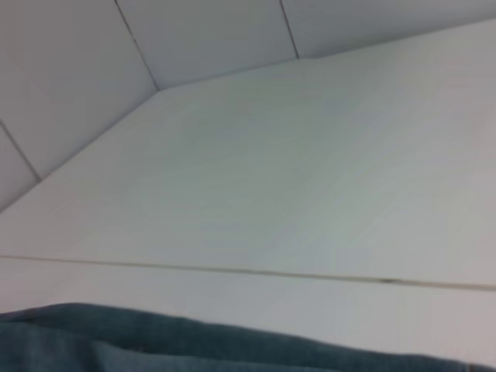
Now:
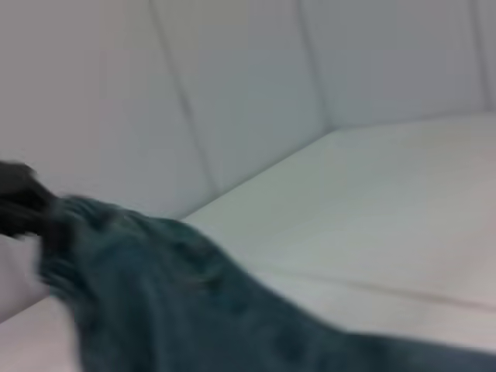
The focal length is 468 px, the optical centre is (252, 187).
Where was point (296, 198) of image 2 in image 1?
[122, 171]
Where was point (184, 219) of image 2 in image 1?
[0, 212]
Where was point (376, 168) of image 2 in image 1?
[199, 129]
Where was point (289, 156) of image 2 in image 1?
[117, 122]
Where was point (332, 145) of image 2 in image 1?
[161, 104]
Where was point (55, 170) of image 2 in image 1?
out of view
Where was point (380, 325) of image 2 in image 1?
[187, 311]
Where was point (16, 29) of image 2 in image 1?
out of view
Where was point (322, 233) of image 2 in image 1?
[143, 212]
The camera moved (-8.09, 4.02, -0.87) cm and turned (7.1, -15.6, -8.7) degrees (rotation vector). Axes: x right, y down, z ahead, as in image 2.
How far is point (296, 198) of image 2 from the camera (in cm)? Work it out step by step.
Match in image 1: (122, 171)
Lens distortion: small
Corrected for the turn = (122, 171) rotated by (-7.1, 15.6, 8.7) degrees = (252, 219)
Shift in x = 252 − 296 = -44 px
Pixels from centre = 252 − 252 = 0 px
Depth = (focal length × move right − pixels from centre × move ahead) / shift = (468 × (-8.09) − 0 × (-0.87)) / (-44) = (-3786.12 − 0) / (-44) = -3786.12 / (-44) = 86.0 cm
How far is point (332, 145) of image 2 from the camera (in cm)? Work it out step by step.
Match in image 1: (161, 104)
Lens distortion: small
Corrected for the turn = (161, 104) rotated by (-7.1, 15.6, 8.7) degrees = (299, 161)
Shift in x = 299 − 332 = -33 px
Pixels from centre = 299 − 252 = 47 px
Depth = (focal length × move right − pixels from centre × move ahead) / shift = (468 × (-8.09) − 47 × (-0.87)) / (-33) = (-3786.12 − (-40.89)) / (-33) = -3745.23 / (-33) = 113.5 cm
